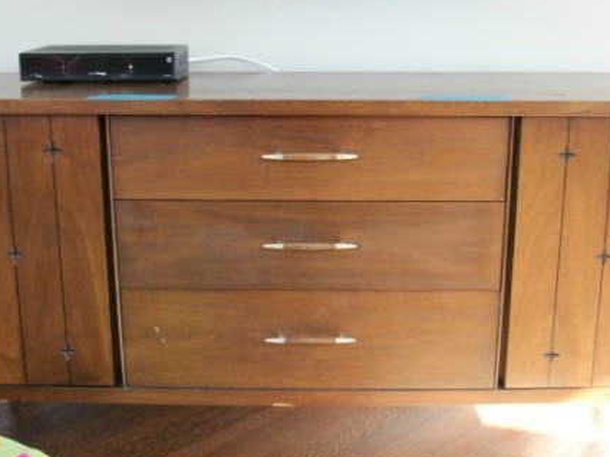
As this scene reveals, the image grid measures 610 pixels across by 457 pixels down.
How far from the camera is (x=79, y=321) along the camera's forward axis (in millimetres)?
1474

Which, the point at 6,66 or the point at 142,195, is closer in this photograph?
the point at 142,195

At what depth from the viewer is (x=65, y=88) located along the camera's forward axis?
4.94 ft

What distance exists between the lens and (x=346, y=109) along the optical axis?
52.6 inches

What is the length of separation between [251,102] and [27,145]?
0.42 meters

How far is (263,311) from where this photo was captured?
1454mm

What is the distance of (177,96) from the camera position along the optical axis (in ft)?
4.55

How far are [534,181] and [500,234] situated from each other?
0.37 ft

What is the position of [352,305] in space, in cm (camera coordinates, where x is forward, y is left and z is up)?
(145, -9, -14)

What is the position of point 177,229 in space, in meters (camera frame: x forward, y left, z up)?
(1.42, 0.23, 0.00)

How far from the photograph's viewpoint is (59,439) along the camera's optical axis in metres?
1.71

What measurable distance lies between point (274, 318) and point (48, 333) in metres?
0.44

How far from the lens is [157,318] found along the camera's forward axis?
57.8 inches

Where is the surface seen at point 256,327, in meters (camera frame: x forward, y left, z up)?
(1.46, 0.09, -0.19)

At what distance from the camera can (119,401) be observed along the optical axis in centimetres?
152

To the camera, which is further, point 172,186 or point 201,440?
point 201,440

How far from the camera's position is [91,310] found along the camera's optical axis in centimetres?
147

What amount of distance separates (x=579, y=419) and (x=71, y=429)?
1152mm

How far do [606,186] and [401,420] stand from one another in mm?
719

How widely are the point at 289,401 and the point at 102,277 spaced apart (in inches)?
16.8
